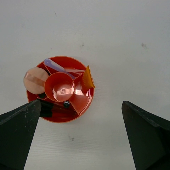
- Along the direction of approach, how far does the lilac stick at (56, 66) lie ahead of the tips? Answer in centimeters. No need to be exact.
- About 15 cm, forward only.
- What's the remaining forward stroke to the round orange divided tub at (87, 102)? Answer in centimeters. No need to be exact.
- The round orange divided tub at (87, 102) is 9 cm ahead.
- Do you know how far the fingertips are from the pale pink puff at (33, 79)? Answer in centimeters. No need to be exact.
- It's 18 cm.
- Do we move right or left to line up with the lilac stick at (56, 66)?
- Should be left.
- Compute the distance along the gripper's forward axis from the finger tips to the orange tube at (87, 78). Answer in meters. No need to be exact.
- Around 0.10 m to go.
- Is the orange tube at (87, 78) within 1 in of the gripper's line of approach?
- no
